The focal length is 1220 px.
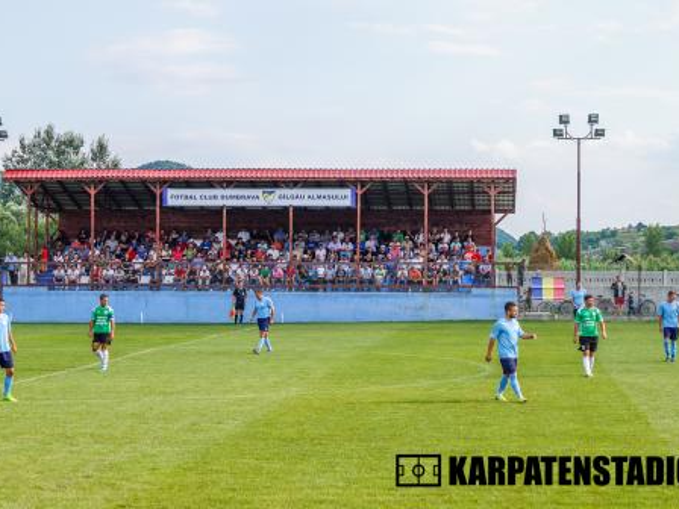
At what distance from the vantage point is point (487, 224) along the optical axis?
6515cm

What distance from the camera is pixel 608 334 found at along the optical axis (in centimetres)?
4408

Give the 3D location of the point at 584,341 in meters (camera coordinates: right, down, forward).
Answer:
(5.24, 1.87, 26.22)

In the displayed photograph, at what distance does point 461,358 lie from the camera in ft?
103

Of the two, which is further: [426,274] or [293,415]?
[426,274]

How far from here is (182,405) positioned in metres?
20.6

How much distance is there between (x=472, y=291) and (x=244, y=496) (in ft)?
149

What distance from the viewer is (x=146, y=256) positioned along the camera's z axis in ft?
198

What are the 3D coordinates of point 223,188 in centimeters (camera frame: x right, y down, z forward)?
(-570, -324, 5994)

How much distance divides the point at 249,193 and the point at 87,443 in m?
43.7

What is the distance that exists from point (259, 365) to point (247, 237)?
109 feet

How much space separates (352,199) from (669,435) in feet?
140

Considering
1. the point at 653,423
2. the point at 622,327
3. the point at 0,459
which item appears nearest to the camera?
the point at 0,459

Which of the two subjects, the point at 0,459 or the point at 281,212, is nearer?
the point at 0,459

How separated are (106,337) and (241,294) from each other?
24.4m

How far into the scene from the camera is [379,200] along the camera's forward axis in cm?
6359

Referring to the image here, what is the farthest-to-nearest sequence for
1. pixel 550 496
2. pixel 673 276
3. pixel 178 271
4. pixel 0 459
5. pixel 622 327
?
pixel 673 276 > pixel 178 271 > pixel 622 327 > pixel 0 459 > pixel 550 496

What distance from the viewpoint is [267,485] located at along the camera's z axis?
13.1m

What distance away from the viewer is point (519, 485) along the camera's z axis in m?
13.1

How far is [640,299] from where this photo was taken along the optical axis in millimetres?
60733

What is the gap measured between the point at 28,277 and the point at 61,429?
42.9 meters

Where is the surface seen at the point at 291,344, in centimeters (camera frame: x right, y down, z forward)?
(-149, 281, 3802)

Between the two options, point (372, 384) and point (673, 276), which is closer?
point (372, 384)
